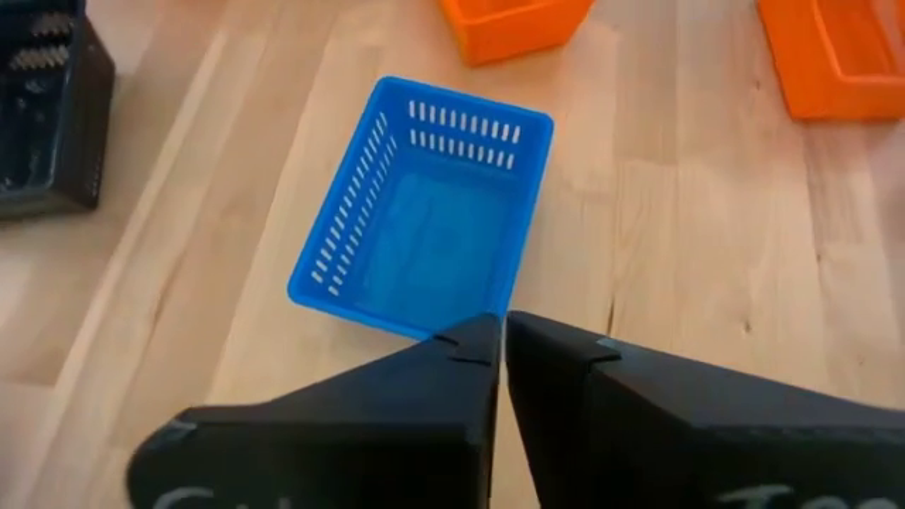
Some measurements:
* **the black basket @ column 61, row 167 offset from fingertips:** 254 mm to the left, 13 mm up, 184 mm forward
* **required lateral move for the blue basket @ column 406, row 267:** left
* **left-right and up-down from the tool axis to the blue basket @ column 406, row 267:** 44 mm to the left, 55 mm down
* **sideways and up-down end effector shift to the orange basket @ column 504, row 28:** 25 mm to the right, 100 mm up
